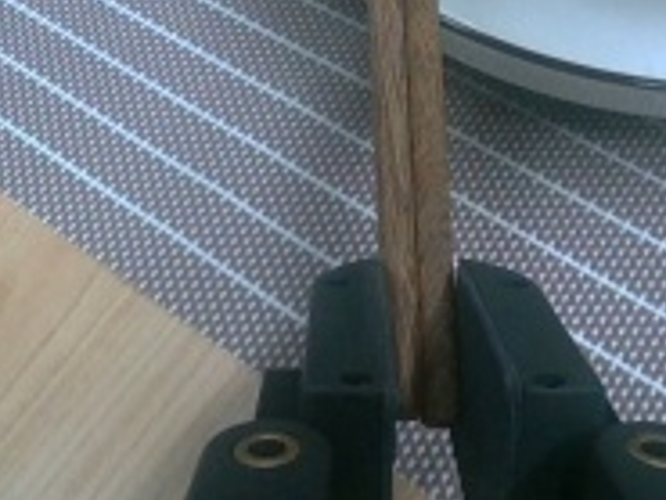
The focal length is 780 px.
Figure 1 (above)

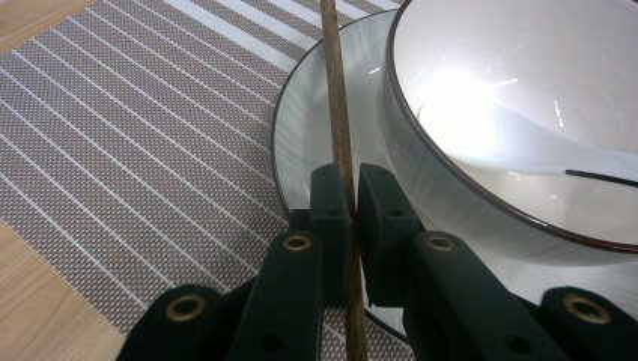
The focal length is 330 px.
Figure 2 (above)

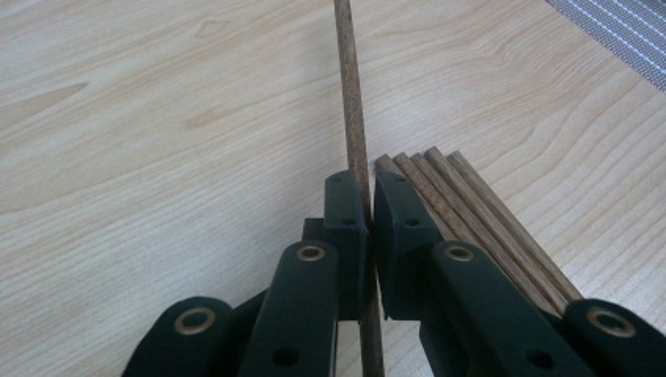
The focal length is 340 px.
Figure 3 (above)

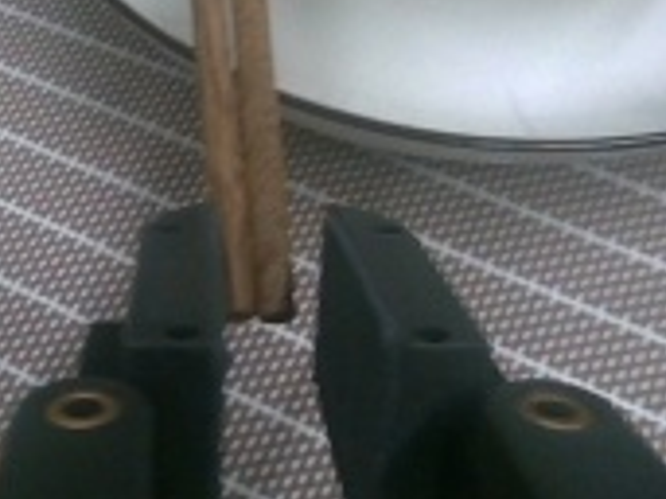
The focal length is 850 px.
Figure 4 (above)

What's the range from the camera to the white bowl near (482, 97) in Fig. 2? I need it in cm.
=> 14.3 cm.
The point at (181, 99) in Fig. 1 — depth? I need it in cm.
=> 16.7 cm.
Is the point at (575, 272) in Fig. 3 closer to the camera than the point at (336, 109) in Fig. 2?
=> No.
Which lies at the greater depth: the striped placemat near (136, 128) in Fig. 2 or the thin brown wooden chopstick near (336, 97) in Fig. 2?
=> The striped placemat.
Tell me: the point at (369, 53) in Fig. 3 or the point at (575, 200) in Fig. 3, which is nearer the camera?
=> The point at (575, 200) in Fig. 3.
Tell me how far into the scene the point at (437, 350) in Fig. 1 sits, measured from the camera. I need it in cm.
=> 9.9 cm.
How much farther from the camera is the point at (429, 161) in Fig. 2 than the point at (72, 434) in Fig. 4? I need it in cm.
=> 2.4 cm.
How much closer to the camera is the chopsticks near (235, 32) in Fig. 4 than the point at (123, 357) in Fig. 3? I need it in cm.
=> 2.1 cm.
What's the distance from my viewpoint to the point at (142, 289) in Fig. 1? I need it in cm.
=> 14.5 cm.
